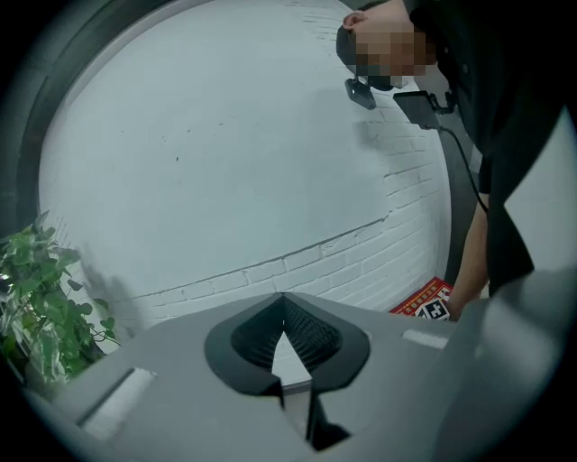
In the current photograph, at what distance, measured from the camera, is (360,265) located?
17.02 inches

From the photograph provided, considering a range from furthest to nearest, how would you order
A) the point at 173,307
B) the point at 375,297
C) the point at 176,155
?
the point at 375,297 → the point at 173,307 → the point at 176,155

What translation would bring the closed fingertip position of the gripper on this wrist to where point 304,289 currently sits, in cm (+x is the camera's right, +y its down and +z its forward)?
(4.2, 13.8, 30.7)

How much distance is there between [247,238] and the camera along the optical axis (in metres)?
0.360

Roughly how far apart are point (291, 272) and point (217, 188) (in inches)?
12.51

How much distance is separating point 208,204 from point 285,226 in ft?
0.708

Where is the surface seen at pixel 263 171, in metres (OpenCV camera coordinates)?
(-0.065, -0.151, 0.334)

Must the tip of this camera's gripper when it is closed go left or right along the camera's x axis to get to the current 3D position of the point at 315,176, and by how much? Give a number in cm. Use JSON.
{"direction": "right", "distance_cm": 6.6}

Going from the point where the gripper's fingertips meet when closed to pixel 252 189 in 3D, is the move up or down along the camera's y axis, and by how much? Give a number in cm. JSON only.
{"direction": "up", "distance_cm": 15.7}

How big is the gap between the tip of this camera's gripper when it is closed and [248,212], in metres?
0.282

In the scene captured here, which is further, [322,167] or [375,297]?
[375,297]

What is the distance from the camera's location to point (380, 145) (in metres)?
0.364

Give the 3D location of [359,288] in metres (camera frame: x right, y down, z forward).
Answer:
(0.262, 0.218, 0.452)

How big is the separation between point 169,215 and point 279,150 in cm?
36.1

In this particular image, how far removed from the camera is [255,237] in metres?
0.362

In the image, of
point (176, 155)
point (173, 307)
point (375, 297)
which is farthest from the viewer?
point (375, 297)

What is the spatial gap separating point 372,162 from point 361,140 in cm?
8.1

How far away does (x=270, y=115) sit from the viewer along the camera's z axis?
1.009ft

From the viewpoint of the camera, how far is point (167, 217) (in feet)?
1.039

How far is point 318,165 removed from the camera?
35.0 centimetres

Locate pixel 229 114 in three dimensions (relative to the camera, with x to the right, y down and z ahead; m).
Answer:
(-0.164, -0.320, 0.290)

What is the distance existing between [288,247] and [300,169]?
0.219m

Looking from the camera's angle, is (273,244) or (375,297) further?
(375,297)

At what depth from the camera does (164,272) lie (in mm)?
342

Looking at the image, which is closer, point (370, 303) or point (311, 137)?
point (311, 137)

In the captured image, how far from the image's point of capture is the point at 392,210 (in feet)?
1.355

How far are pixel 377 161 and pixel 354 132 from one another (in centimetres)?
12.0
